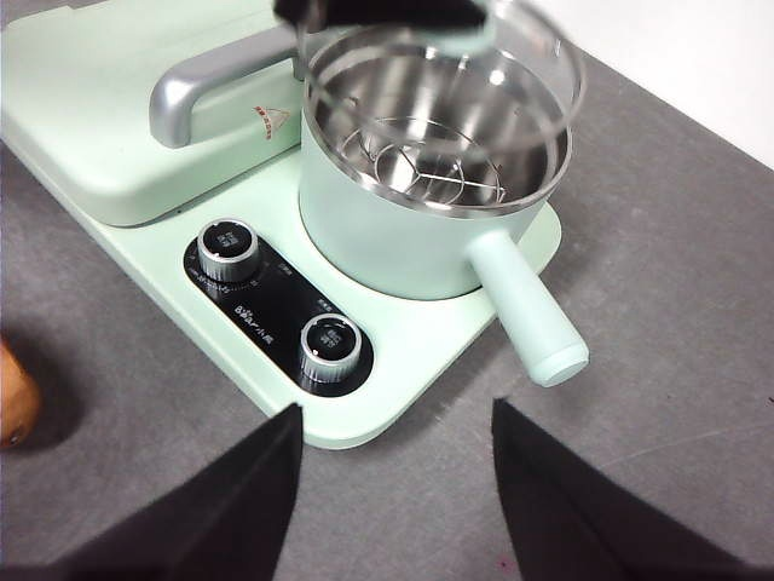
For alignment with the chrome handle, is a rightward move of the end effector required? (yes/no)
No.
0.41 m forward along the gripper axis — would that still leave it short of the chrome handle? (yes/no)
No.
